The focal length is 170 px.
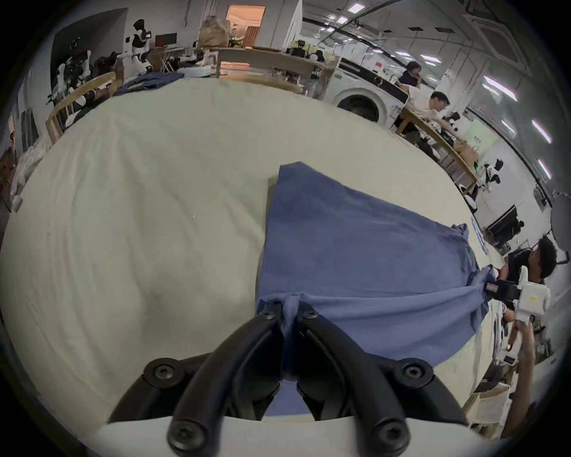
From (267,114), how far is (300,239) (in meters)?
0.348

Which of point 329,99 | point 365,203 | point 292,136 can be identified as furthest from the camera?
point 329,99

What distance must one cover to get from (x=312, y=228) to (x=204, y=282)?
0.119m

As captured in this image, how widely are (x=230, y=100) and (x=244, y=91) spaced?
0.439 ft

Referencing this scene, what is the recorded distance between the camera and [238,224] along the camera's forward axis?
6.82 inches

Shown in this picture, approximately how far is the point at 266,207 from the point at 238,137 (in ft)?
0.530

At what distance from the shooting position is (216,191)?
0.187 m

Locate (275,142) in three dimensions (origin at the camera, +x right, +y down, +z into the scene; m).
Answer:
(-0.019, -0.156, 0.280)

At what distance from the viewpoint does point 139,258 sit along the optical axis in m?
0.122

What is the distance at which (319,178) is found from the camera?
210mm

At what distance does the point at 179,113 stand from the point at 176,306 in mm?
382

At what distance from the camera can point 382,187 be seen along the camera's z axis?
0.304 metres

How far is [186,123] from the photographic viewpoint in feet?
0.827

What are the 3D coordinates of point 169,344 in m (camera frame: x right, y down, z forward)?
(-0.095, 0.095, 0.096)

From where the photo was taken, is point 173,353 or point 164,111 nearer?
point 173,353

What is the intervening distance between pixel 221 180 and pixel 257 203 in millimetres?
58

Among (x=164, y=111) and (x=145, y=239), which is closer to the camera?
(x=145, y=239)

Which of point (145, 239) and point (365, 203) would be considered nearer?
point (145, 239)

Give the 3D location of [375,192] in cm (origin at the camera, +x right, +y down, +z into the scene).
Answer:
(16.8, -6.7, 28.3)

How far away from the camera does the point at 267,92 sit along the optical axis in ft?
1.587

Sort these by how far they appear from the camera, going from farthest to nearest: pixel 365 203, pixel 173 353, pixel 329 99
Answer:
pixel 329 99 > pixel 365 203 > pixel 173 353

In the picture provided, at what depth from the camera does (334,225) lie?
18.7 cm

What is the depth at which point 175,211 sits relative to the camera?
15.9cm
